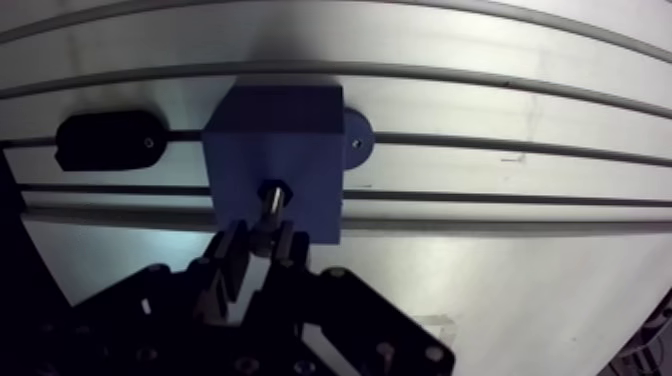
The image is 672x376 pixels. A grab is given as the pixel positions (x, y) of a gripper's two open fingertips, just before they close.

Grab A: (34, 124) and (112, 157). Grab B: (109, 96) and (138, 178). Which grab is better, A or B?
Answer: B

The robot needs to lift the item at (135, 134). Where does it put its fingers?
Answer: [[100, 102], [119, 172]]

